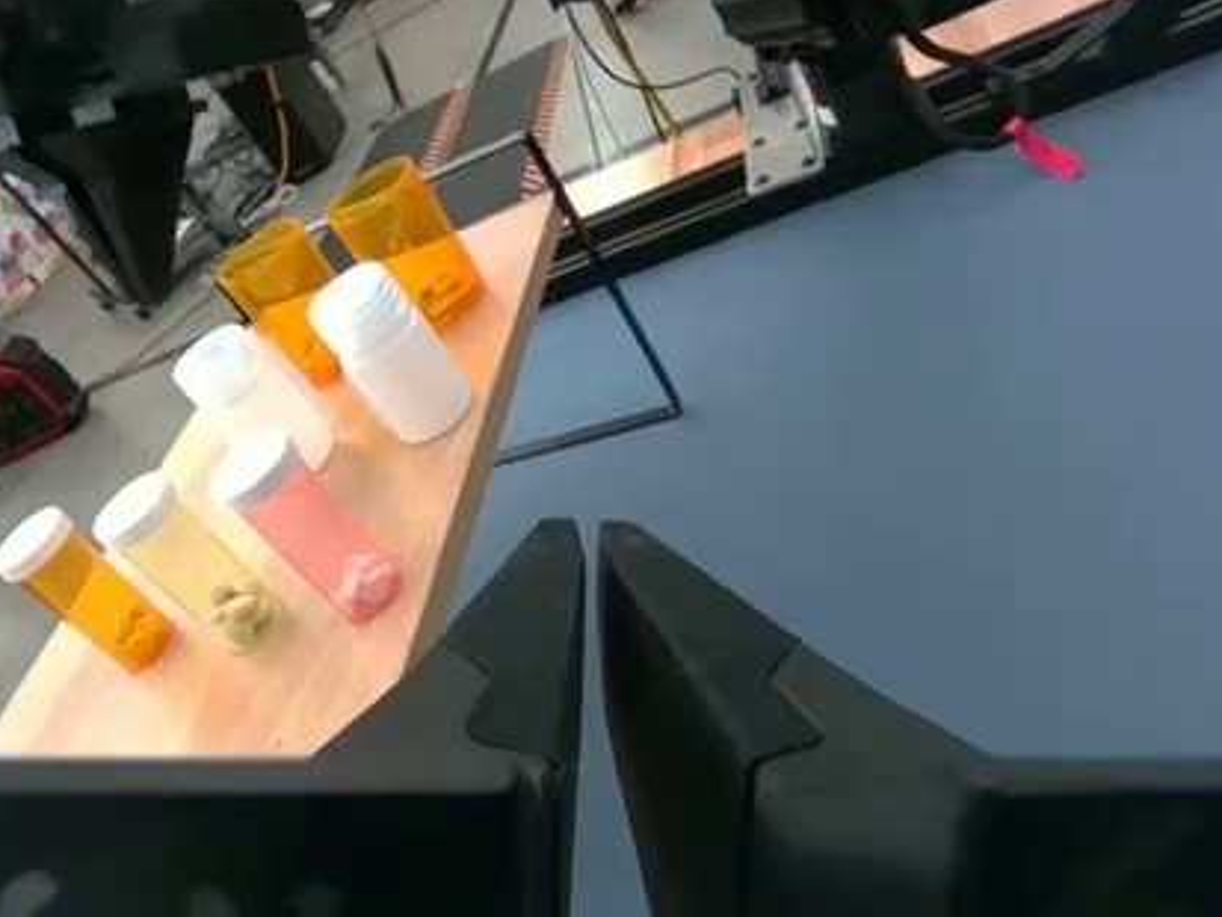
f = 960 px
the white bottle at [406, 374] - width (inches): 1.3
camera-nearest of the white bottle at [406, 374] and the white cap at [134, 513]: white cap
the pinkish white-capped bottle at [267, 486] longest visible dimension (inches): 2.6
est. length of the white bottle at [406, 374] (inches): 2.6
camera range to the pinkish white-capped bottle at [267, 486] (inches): 10.3
